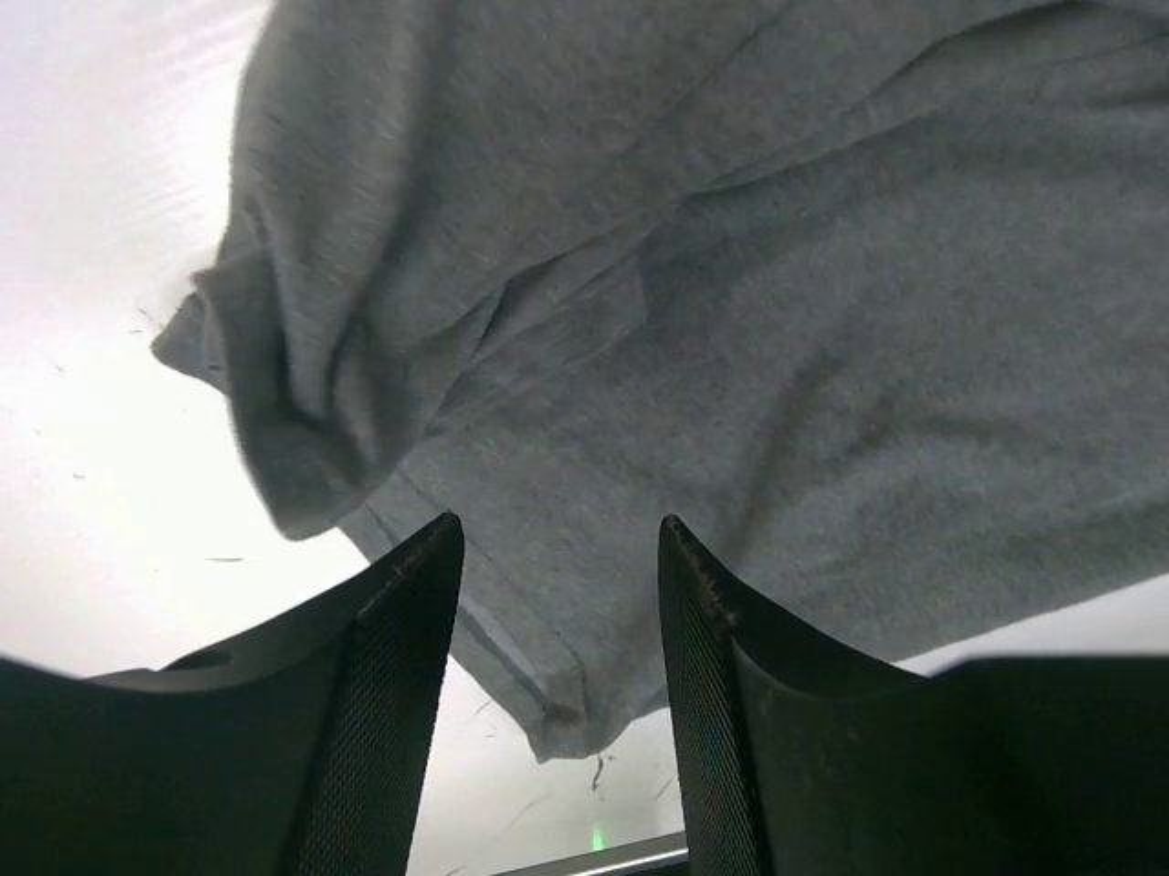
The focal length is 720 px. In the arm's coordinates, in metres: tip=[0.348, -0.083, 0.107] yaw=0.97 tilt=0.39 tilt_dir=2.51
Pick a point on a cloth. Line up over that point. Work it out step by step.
Cloth: at (793, 274)
Where the gripper would land: (563, 356)
Offset right in the image ≈ 0.071 m
Offset up in the image ≈ 0.027 m
Image right, in the arm's axes = (cos(yaw), sin(yaw)) = (cos(0.97), sin(0.97)) = (0.565, 0.825)
Image up, in the arm's axes = (-sin(yaw), cos(yaw)) = (-0.825, 0.565)
Move = offset right × image right + offset up × image up = 0.071 × (0.565, 0.825) + 0.027 × (-0.825, 0.565) = (0.018, 0.074) m
Goal = tip + move = (0.348, -0.083) + (0.018, 0.074) = (0.366, -0.009) m
Distance to move = √(0.018² + 0.074²) = 0.076 m
Already lined up (within 0.02 m)? 0.076 ≥ 0.02, so no
